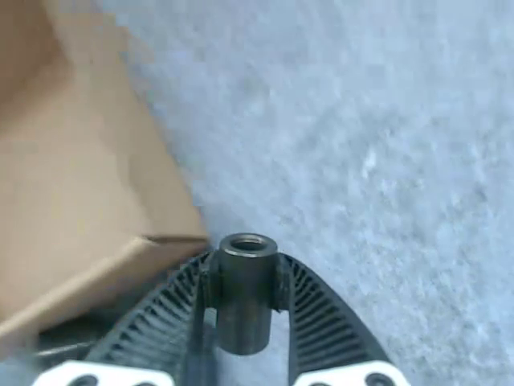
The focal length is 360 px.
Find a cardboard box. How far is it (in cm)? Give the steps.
Pixel: (99, 216)
Edges: (103, 16), (103, 301)
Size in pixels = 301 - 16 = 285 px
Real size: about 15.4 cm
Depth = focal length * real size / size in pixels = 360 * 15.4 / 285 = 19.5 cm
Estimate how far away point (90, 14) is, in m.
0.19
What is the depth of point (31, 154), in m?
0.23
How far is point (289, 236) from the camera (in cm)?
17.4
